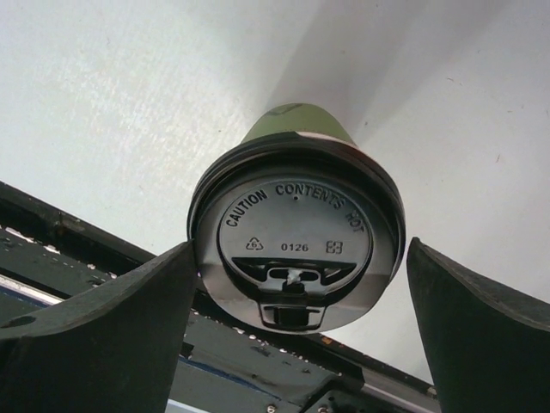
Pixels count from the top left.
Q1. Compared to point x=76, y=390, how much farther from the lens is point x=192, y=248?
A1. Roughly 71 mm.

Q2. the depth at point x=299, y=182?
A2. Somewhere near 128 mm.

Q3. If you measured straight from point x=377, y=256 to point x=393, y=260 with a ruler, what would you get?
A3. My estimate is 6 mm.

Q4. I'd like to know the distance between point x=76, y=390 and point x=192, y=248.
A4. Looks like 74 mm.

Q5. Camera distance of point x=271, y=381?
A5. Around 370 mm.

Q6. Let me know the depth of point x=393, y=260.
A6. I'd say 139 mm.

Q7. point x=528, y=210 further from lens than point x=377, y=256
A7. Yes.

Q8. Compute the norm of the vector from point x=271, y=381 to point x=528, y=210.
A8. It's about 281 mm.

